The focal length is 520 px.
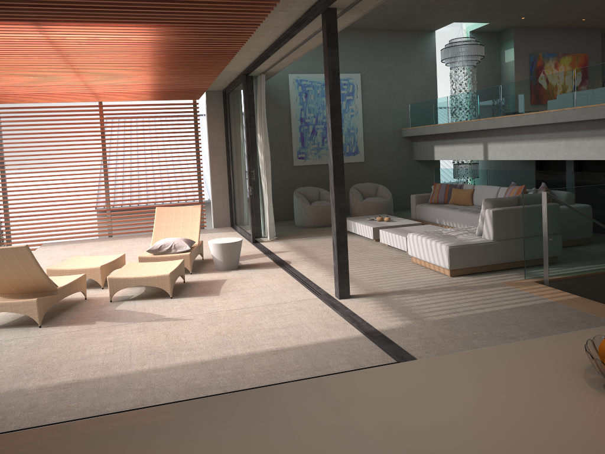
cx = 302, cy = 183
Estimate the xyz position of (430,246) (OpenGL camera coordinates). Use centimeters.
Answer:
(155, -77, -632)

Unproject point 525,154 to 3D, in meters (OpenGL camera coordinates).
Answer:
(3.80, 0.49, -8.90)

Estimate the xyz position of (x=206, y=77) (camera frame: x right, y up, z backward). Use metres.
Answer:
(-1.48, 1.63, -8.06)

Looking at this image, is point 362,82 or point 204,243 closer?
point 204,243

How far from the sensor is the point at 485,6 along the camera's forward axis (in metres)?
10.7

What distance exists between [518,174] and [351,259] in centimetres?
441

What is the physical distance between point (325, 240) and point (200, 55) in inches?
156

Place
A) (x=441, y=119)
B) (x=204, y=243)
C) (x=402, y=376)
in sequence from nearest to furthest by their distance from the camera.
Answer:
(x=402, y=376), (x=204, y=243), (x=441, y=119)

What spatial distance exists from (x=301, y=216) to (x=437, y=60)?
18.0 feet

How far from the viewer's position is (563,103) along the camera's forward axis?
790 cm

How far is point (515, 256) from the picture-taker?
6205 millimetres

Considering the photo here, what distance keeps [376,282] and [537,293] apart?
1694 millimetres

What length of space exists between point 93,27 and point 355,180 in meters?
8.21

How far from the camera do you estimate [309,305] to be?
5.29 meters

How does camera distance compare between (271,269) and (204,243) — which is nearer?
(271,269)

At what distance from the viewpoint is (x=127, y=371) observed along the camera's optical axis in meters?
3.86

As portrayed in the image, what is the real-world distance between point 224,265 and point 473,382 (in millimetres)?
5901

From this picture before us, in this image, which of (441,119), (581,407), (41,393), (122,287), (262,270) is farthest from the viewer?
(441,119)

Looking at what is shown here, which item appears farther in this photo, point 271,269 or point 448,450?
point 271,269

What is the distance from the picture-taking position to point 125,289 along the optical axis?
6.34m

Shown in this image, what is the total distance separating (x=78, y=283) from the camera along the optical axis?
19.0 ft

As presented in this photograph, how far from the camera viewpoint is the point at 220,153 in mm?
11336

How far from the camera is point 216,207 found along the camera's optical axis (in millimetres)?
11358
